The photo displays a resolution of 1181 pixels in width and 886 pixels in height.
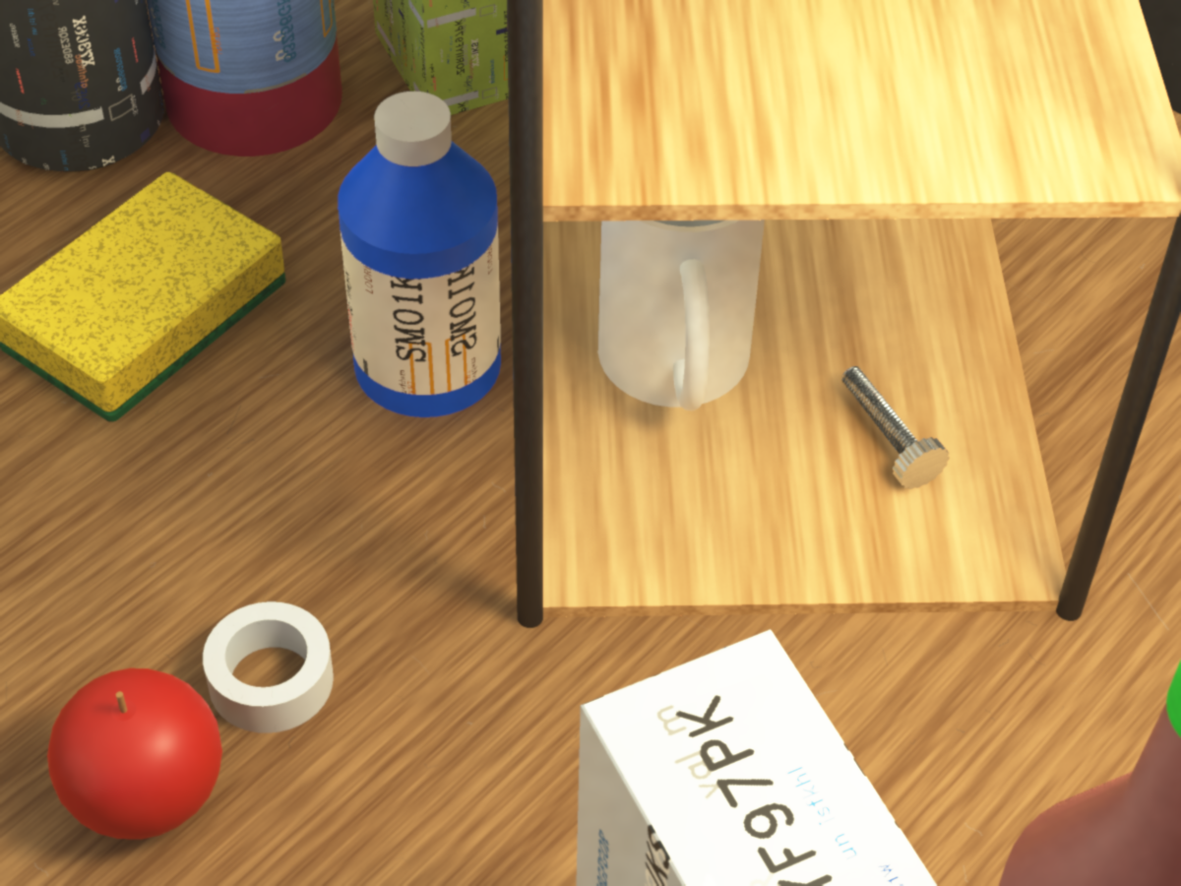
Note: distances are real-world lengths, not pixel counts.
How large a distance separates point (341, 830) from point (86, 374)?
0.240 metres

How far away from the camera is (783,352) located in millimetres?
955

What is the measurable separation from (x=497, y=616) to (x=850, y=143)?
0.261 m

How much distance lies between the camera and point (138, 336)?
3.033ft

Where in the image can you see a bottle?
(421, 264)

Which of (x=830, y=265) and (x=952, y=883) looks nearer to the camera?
(x=952, y=883)

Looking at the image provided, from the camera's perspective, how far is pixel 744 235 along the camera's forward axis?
86.7 cm

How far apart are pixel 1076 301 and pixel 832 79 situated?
11.62 inches

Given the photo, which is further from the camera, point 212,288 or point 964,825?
point 212,288

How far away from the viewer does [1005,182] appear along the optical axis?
70.4cm

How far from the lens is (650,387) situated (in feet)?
3.039

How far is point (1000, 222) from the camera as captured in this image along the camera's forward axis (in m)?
1.021

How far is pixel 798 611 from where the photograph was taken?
0.870 m

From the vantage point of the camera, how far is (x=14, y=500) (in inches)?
35.53

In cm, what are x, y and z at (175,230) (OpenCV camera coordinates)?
(-18.8, -9.6, 96.7)

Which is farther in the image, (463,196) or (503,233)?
(503,233)

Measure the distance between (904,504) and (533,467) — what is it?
191mm

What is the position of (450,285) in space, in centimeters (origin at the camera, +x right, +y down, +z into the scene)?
(-5.8, -6.4, 87.8)
